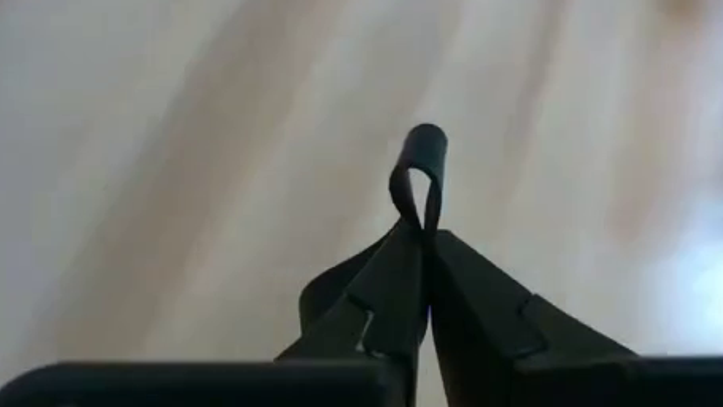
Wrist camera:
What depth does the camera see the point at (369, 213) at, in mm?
177 mm
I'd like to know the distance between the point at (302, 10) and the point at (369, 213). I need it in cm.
8.0 cm
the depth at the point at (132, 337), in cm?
14.7 cm
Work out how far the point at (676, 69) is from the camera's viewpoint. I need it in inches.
9.6 in
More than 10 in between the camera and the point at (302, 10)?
Nope
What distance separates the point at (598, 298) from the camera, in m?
0.196 m
